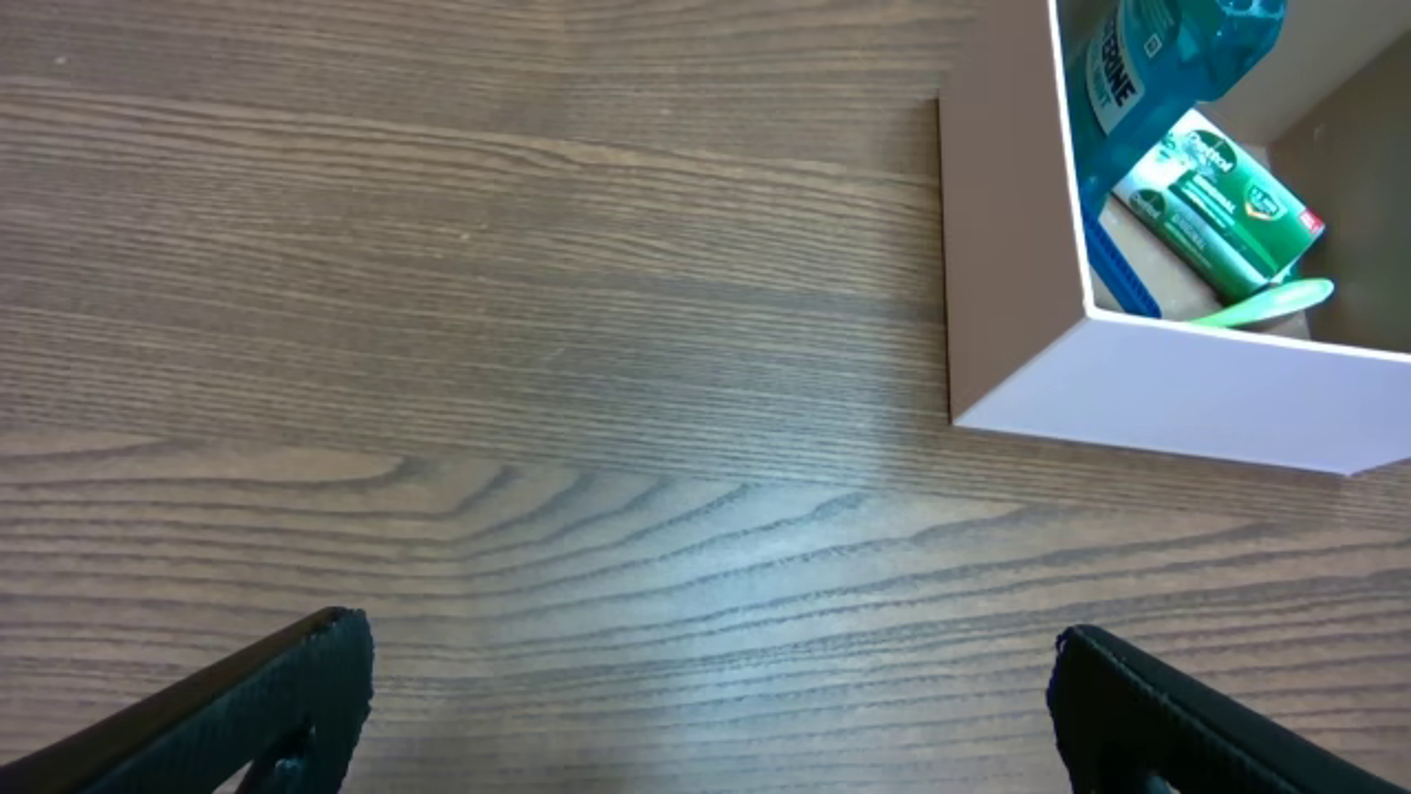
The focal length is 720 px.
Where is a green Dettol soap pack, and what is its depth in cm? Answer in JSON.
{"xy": [1202, 195], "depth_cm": 32.9}
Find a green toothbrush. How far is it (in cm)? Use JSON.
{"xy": [1306, 294], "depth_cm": 32.0}
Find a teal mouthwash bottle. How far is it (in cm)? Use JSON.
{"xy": [1169, 54], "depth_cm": 24.2}
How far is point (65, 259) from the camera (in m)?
0.29
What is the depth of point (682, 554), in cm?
27.6
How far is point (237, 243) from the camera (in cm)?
30.4
